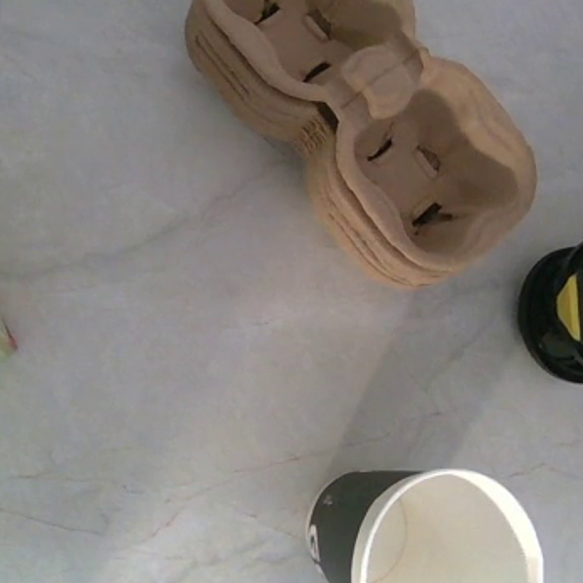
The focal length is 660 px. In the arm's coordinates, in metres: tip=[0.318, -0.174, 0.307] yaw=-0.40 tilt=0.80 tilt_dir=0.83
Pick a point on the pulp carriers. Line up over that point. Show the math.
Pulp carriers: pixel (362, 93)
Going straight down, the gripper lands at: (107, 448)
Gap right in the picture ~ 0.107 m
Gap up in the picture ~ 0.176 m
Picture right, in the arm's axes = (cos(yaw), sin(yaw)) = (cos(-0.40), sin(-0.40)) = (0.921, -0.389)
Picture up, in the arm's axes = (-sin(yaw), cos(yaw)) = (0.389, 0.921)
Move = gap right * picture right + gap up * picture up = 0.107 * (0.921, -0.389) + 0.176 * (0.389, 0.921) = (0.167, 0.120) m
Target = tip + move = (0.318, -0.174) + (0.167, 0.120) = (0.485, -0.054) m
Distance to move = sqrt(0.167**2 + 0.120**2) = 0.206 m
Lined up already (within 0.02 m)? 0.206 >= 0.02, so no
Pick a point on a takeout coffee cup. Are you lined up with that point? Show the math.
Takeout coffee cup: pixel (446, 565)
Going straight down, the gripper lands at: (107, 448)
Gap right in the picture ~ 0.176 m
Gap up in the picture ~ -0.061 m
Picture right, in the arm's axes = (cos(yaw), sin(yaw)) = (cos(-0.40), sin(-0.40)) = (0.921, -0.389)
Picture up, in the arm's axes = (-sin(yaw), cos(yaw)) = (0.389, 0.921)
Move = gap right * picture right + gap up * picture up = 0.176 * (0.921, -0.389) + (-0.061) * (0.389, 0.921) = (0.138, -0.125) m
Target = tip + move = (0.318, -0.174) + (0.138, -0.125) = (0.456, -0.299) m
Distance to move = sqrt(0.138**2 + (-0.125)**2) = 0.186 m
Lined up (within 0.02 m)? 0.186 >= 0.02, so no
